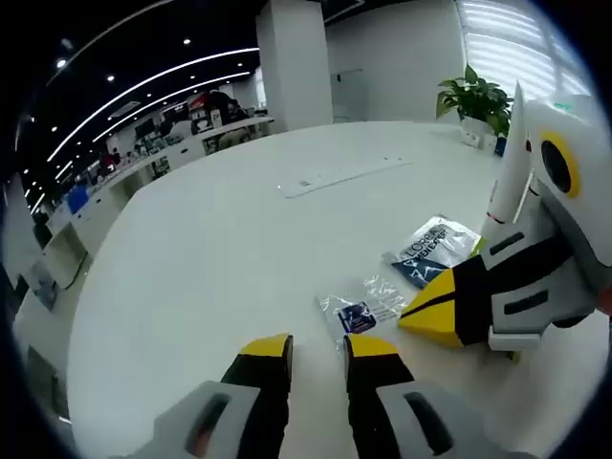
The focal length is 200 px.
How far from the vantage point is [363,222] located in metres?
0.227

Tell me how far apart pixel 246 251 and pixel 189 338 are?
0.360ft

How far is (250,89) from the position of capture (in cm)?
416.5

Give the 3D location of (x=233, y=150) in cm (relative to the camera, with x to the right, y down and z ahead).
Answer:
(-29.5, -33.6, 64.5)

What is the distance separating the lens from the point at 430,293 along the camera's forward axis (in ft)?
0.369

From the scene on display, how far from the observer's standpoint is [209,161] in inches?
23.01

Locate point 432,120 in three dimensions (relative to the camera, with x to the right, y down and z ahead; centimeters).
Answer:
(138.5, -142.1, 175.4)

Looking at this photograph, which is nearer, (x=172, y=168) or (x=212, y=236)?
(x=212, y=236)

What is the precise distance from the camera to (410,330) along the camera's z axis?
0.391 feet

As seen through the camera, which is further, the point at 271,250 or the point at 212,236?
the point at 212,236

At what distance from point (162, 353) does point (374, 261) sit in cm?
21.1

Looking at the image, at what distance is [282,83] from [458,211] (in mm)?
2554

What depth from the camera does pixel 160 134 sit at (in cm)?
304.7

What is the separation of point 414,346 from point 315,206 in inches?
8.04

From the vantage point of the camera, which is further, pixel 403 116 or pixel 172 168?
pixel 403 116

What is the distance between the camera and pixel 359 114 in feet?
8.528

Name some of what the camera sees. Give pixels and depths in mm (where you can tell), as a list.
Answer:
- potted plant (475, 96)
- small clear sachet (363, 306)
- flat strip (344, 175): 336 mm
- white table (210, 239): 232 mm

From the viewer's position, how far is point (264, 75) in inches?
80.60
